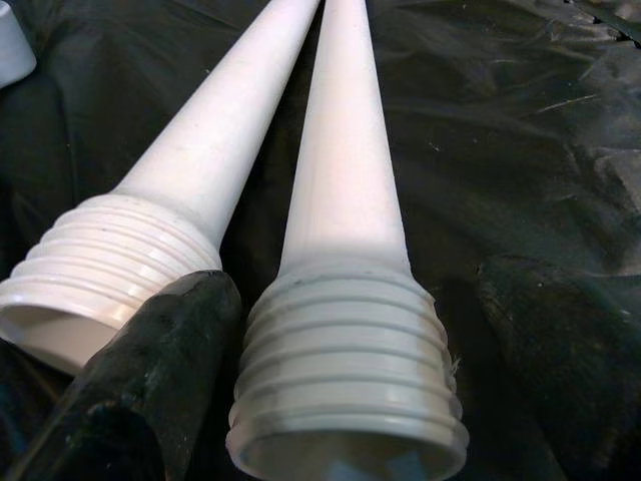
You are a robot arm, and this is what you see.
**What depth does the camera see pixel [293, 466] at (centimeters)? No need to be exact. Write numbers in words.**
Eight centimetres.

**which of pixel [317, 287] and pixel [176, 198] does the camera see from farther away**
Pixel [176, 198].

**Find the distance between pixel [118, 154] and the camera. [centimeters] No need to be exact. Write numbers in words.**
Seventeen centimetres.

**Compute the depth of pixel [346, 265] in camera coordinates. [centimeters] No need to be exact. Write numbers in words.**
Nine centimetres.

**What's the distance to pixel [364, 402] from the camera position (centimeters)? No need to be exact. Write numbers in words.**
Seven centimetres.

